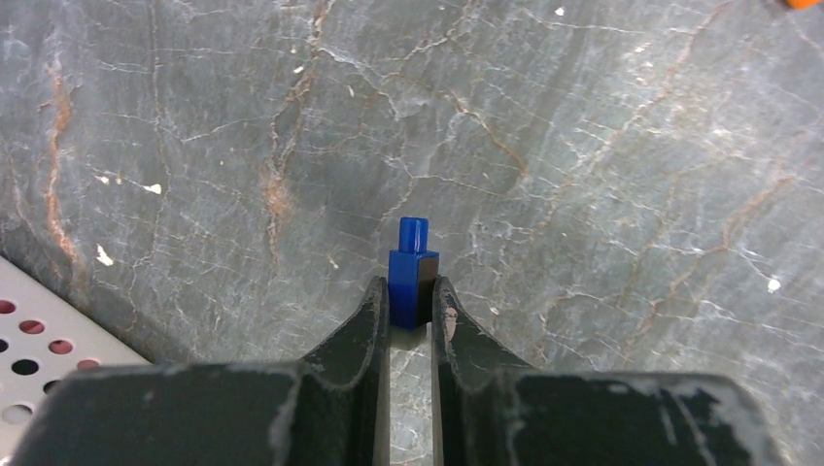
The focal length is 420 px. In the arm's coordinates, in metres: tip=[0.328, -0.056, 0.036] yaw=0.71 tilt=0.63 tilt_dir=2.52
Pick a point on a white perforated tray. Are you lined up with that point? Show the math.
White perforated tray: at (52, 342)
Going straight down, the gripper lands at: (424, 260)
Gap right in the image ~ -0.164 m
Gap up in the image ~ -0.037 m
Image right, in the arm's axes = (cos(yaw), sin(yaw)) = (cos(0.71), sin(0.71)) = (0.758, 0.652)
Image up, in the arm's axes = (-sin(yaw), cos(yaw)) = (-0.652, 0.758)
Move = gap right * image right + gap up * image up = -0.164 * (0.758, 0.652) + (-0.037) * (-0.652, 0.758) = (-0.100, -0.135) m
Goal = tip + move = (0.328, -0.056) + (-0.100, -0.135) = (0.228, -0.191) m
Distance to move = sqrt((-0.100)**2 + (-0.135)**2) = 0.168 m
Lined up (within 0.02 m)? 0.168 >= 0.02, so no
